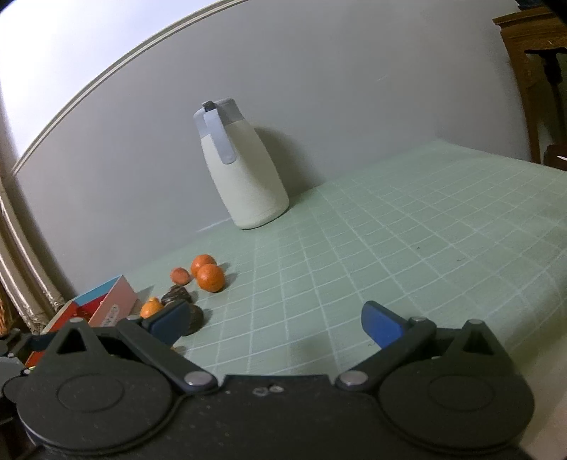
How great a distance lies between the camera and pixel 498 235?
194 millimetres

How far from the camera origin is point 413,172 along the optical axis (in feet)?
1.461

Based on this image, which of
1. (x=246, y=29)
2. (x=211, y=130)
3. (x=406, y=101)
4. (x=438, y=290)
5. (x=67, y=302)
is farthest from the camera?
(x=67, y=302)

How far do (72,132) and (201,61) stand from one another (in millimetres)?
437

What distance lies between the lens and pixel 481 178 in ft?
0.998

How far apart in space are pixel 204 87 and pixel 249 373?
1.971ft

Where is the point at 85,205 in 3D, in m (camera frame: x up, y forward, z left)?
(0.108, 0.639, 0.578)

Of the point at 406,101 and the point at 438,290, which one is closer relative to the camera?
the point at 438,290

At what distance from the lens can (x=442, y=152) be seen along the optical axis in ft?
1.554

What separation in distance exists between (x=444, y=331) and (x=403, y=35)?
0.737 m

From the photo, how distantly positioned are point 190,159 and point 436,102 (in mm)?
658

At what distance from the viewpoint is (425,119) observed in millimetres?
555

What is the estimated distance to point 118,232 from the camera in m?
0.672

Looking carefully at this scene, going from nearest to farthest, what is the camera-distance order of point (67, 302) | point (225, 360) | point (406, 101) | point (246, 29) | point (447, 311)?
1. point (447, 311)
2. point (225, 360)
3. point (246, 29)
4. point (406, 101)
5. point (67, 302)

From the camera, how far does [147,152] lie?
591 mm

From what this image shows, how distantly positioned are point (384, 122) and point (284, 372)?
0.604 meters

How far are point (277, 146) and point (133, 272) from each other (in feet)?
1.640

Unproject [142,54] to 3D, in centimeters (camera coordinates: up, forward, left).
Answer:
(48.2, 49.0, 34.7)

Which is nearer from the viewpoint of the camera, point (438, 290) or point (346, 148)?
point (438, 290)

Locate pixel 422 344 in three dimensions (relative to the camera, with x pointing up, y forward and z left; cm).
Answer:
(-3.4, 7.1, -4.7)

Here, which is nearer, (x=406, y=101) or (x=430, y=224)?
(x=430, y=224)

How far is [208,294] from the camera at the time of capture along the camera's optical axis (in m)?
0.362

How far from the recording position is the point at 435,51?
47.8cm
